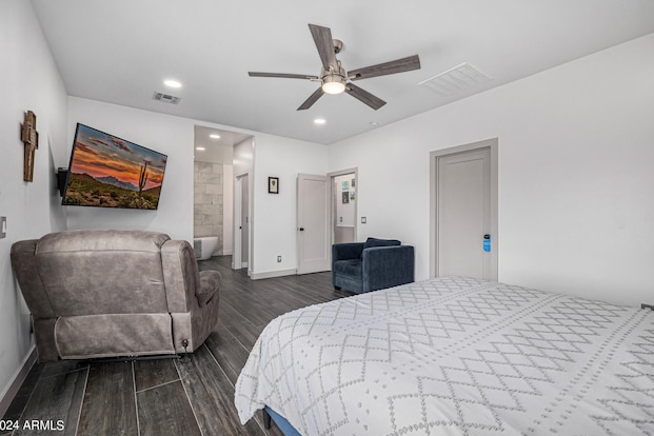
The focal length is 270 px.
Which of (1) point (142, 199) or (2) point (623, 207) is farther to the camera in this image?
(1) point (142, 199)

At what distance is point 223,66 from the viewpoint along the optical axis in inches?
114

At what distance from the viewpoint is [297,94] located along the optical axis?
350 cm

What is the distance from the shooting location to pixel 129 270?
193cm

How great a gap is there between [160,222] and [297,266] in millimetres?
2549

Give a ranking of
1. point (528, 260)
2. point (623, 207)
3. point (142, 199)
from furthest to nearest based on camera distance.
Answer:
point (142, 199) → point (528, 260) → point (623, 207)

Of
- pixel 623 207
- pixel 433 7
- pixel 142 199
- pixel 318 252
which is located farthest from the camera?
pixel 318 252

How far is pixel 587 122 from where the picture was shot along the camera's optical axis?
8.75ft

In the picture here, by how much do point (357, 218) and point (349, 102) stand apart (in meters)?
2.21

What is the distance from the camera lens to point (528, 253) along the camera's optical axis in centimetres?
307

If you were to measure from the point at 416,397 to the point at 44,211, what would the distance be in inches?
141

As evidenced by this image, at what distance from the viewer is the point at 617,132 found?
251 centimetres

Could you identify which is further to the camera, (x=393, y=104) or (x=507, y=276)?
(x=393, y=104)

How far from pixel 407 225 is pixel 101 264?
375cm

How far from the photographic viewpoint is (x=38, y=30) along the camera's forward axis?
2.29 meters

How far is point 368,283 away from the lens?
12.0 feet

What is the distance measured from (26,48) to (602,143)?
192 inches

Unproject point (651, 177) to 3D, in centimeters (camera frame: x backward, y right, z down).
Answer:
(-234, 277, -35)

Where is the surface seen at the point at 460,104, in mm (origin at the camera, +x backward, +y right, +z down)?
(-3663, 1780, -1504)

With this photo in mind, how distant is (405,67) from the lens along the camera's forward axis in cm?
215

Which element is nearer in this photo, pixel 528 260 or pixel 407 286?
pixel 407 286

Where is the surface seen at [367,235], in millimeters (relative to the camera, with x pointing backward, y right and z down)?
(-5066, 741, 323)

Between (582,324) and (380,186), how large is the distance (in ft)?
11.7
